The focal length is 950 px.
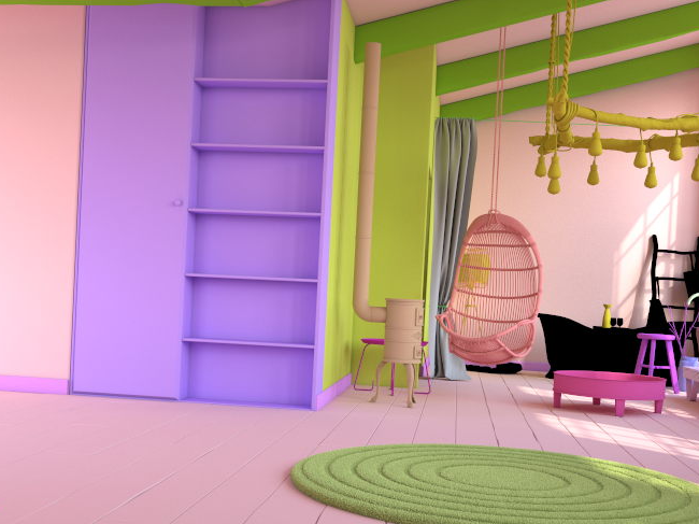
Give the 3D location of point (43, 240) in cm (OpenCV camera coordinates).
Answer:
(-227, -16, 700)

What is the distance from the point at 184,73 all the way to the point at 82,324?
1.97 metres

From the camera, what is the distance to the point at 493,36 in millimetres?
9312

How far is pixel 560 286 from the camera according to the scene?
11923mm

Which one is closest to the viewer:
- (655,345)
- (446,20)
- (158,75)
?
(158,75)

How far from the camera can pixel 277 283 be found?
703 cm

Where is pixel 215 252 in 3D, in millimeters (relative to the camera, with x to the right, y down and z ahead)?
(-999, -72, 7094)

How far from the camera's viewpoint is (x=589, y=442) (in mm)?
5905

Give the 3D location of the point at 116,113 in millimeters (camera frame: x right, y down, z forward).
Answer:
(-1696, -1079, 6953)

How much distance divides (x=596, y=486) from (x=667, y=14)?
22.5 ft

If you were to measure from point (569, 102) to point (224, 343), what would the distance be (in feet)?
10.1

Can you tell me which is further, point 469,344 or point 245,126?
point 469,344

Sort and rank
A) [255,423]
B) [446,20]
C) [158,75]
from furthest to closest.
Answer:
[446,20] > [158,75] > [255,423]

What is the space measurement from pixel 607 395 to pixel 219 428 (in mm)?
3284

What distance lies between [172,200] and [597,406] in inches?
156

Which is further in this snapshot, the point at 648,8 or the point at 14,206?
the point at 648,8

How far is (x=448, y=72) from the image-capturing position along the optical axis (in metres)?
9.97

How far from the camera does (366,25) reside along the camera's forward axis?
8037 millimetres

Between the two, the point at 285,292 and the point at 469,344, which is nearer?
the point at 285,292

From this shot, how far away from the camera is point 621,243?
1187cm

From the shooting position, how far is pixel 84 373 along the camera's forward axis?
22.7 feet

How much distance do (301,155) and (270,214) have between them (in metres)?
0.52

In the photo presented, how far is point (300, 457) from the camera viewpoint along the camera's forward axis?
481 centimetres
